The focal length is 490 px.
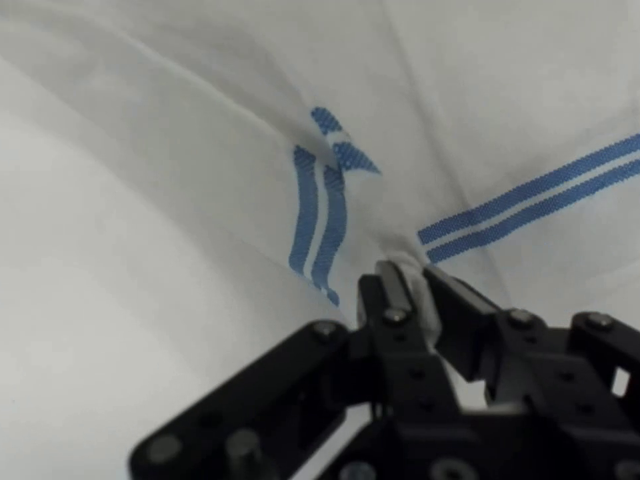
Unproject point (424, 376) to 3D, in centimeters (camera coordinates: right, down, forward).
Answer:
(2.1, 2.7, 9.7)

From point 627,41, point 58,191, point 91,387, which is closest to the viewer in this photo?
point 627,41

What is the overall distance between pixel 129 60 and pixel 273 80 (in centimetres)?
8.3

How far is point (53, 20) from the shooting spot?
0.910 ft

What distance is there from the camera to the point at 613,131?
0.960 feet

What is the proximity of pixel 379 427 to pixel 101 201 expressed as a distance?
0.275m

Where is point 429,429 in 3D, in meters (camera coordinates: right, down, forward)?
(0.018, 0.032, 0.082)

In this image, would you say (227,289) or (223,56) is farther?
(227,289)

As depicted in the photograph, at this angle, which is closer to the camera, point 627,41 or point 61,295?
point 627,41

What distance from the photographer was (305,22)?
0.938ft

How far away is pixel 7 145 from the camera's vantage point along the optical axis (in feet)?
1.020

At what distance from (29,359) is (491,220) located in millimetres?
326

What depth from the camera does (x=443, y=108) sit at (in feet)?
0.961

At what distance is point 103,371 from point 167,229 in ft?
0.375

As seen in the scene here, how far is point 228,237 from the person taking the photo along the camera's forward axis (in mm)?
316

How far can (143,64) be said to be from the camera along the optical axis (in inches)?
11.05

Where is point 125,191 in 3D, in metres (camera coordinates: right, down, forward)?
(-0.125, -0.031, 0.313)

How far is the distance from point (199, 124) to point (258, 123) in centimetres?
3.5

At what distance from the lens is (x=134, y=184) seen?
31.2 cm

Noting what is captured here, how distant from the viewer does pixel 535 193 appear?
295 millimetres

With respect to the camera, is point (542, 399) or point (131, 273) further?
point (131, 273)

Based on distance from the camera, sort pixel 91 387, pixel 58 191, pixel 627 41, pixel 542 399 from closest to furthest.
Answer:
pixel 542 399 < pixel 627 41 < pixel 58 191 < pixel 91 387

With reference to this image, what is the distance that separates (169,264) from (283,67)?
145 millimetres
